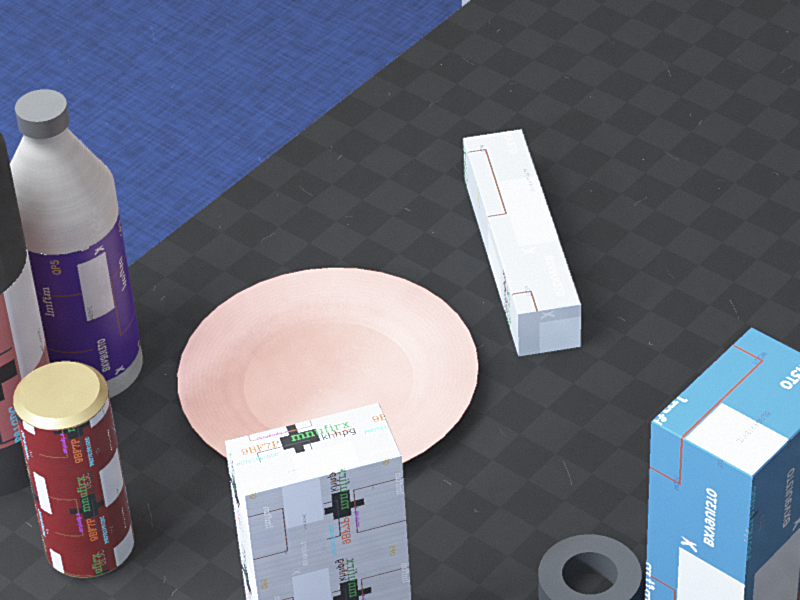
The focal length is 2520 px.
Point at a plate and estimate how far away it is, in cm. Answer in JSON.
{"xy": [328, 358], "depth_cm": 160.0}
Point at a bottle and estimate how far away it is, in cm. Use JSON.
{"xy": [74, 244], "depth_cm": 149.6}
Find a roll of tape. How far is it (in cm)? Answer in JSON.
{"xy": [589, 561], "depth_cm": 145.8}
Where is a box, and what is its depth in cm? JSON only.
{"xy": [522, 244], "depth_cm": 161.8}
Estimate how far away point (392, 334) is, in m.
1.611
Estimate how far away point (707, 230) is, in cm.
167.8
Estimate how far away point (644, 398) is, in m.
1.567
